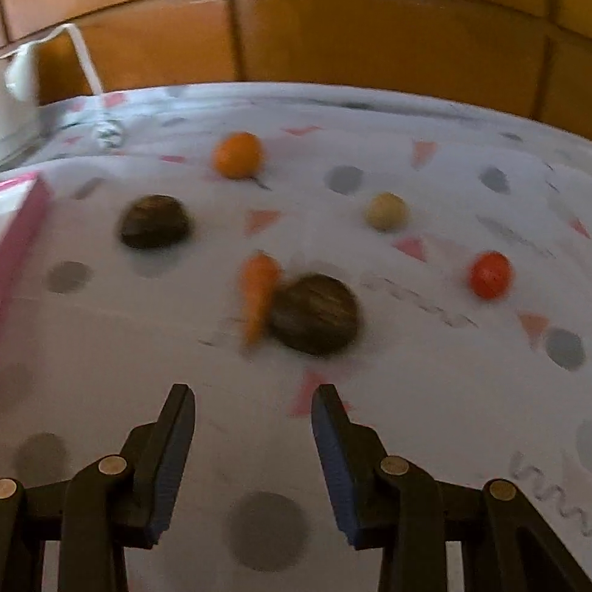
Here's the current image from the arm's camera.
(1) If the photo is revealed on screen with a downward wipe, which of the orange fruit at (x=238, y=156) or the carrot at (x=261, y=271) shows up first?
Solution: The orange fruit.
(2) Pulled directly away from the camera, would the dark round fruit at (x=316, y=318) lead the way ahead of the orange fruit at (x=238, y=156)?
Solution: No.
